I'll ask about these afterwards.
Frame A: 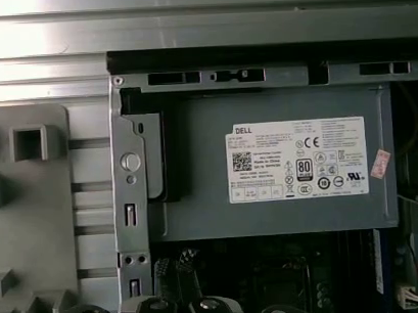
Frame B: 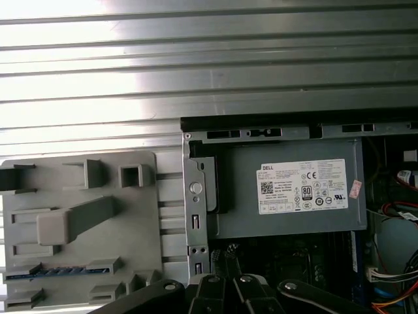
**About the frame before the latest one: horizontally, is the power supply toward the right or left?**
right

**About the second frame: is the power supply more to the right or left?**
right

